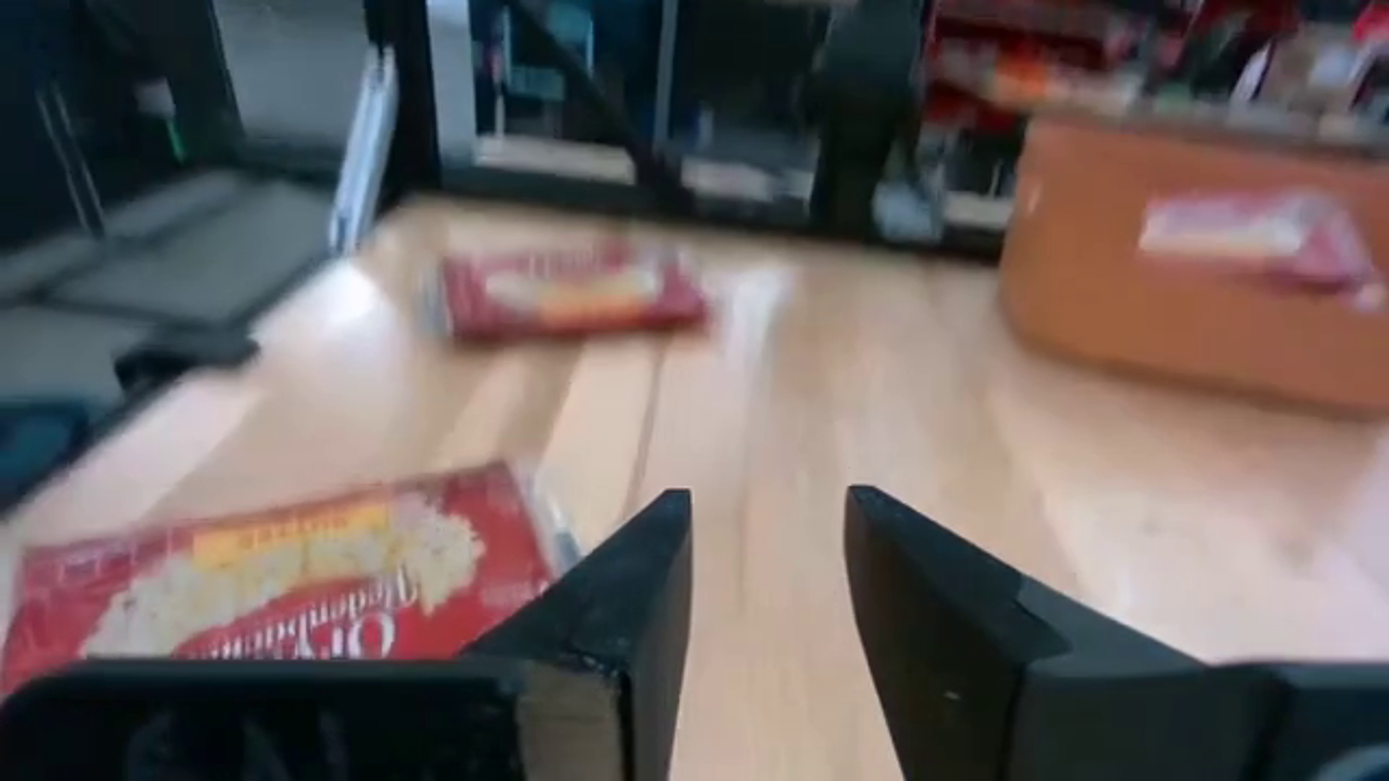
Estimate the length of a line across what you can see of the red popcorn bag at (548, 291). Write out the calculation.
True size ≈ 15.9 cm
Edges: (432, 300), (694, 281)
Size in the image = √((694 − 432)² + (300 − 281)²) = 263 px
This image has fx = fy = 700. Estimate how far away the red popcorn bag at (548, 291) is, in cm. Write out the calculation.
Distance from the camera = focal length × true size / size in the image = 700 × 15.9 / 263 = 42.3 cm
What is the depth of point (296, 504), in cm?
25.7
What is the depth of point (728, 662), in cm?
23.6
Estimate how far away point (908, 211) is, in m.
0.583
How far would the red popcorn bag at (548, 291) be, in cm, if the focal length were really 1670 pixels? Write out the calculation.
Distance from the camera = focal length × true size / size in the image = 1670 × 15.9 / 263 = 101.0 cm
